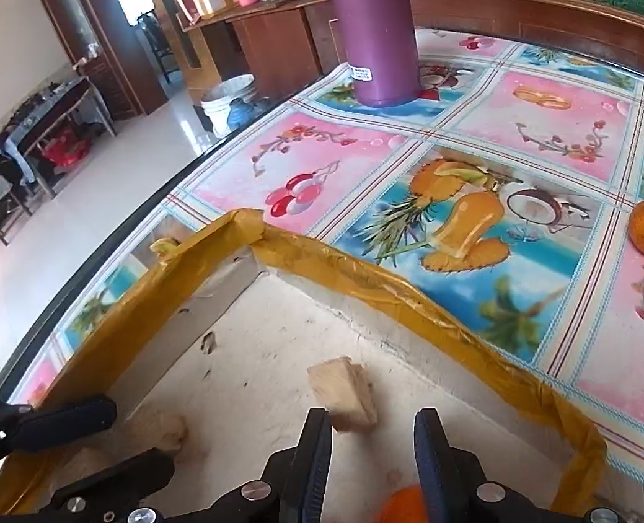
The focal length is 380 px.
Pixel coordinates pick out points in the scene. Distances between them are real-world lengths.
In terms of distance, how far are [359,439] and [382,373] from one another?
29 mm

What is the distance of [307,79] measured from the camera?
1349 millimetres

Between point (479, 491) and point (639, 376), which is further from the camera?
point (639, 376)

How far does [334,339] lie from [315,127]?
21.5cm

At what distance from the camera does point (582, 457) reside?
80 mm

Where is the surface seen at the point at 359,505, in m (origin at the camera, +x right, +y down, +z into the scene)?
(0.012, 0.090, 0.120)

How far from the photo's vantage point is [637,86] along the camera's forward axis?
236 millimetres

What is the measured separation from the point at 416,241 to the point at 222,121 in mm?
1704

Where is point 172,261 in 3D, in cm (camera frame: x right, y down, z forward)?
(-7.0, -0.2, 16.8)

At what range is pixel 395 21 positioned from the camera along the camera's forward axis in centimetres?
26.7

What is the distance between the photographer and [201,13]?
147.5 centimetres

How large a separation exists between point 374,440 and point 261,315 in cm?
8.4

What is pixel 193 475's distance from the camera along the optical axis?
0.14m

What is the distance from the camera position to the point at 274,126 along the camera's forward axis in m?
0.33

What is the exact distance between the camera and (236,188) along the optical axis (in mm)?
285

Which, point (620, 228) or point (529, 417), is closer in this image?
point (529, 417)

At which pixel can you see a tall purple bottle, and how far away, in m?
[374,7], 0.256 m

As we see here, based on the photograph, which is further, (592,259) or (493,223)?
(493,223)
